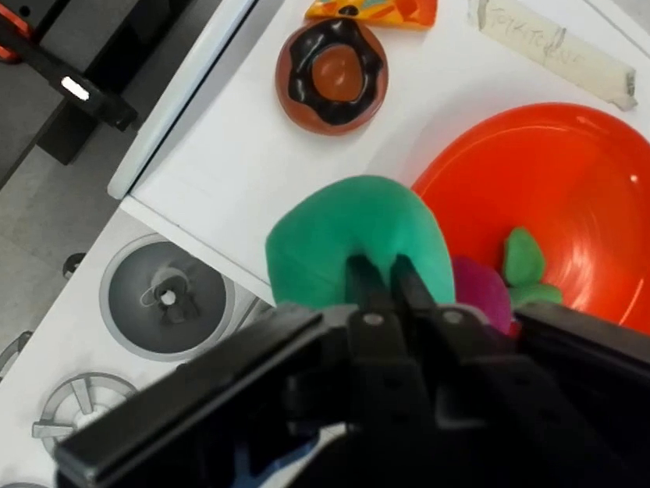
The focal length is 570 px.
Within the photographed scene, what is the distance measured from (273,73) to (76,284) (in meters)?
0.471

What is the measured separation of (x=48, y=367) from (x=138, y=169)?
1.614 feet

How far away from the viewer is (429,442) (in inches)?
3.35

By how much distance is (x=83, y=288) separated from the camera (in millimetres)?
670

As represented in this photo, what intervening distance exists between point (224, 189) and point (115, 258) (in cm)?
41.0

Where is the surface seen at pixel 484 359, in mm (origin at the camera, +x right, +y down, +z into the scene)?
(29, 21, 109)

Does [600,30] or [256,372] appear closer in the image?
[256,372]

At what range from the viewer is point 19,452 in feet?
2.236

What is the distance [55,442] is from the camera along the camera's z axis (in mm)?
685

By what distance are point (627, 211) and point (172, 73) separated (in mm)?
866

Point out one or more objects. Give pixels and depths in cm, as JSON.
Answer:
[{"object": "orange plate", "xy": [605, 212], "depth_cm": 36.1}, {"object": "green plushie", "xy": [360, 220], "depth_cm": 17.6}, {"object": "toy donut", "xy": [334, 77], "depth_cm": 29.1}]

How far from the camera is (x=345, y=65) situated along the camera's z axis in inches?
11.46

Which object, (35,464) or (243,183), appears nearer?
(243,183)

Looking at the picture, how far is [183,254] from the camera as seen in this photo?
729 mm

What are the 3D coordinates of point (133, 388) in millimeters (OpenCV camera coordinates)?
(-239, 180, 699)

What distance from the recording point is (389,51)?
319 mm

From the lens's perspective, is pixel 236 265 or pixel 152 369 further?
pixel 152 369

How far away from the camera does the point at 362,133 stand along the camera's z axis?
32.6 cm
